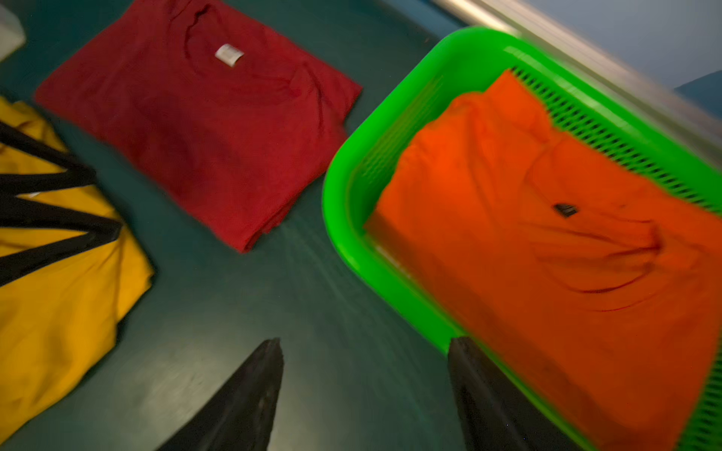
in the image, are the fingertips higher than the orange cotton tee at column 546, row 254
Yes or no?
No.
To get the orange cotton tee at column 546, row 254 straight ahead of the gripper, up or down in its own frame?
Down.
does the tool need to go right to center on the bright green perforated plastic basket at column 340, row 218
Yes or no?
No.
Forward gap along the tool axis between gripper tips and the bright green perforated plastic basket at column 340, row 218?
Around 11.1 centimeters.
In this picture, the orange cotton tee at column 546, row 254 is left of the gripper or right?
Right.
